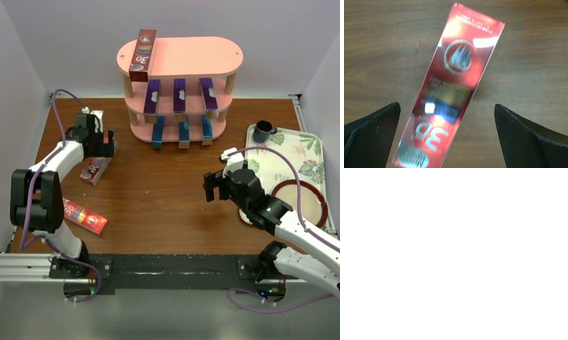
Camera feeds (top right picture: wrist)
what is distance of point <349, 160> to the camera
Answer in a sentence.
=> Along the camera's viewing axis, point <349, 160> is 7.8 cm out.
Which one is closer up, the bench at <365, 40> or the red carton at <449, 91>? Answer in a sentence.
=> Of the two, the bench at <365, 40> and the red carton at <449, 91>, the one nearest the camera is the red carton.
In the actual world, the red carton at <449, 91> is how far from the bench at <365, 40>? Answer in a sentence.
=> The red carton at <449, 91> and the bench at <365, 40> are 12.9 cm apart.
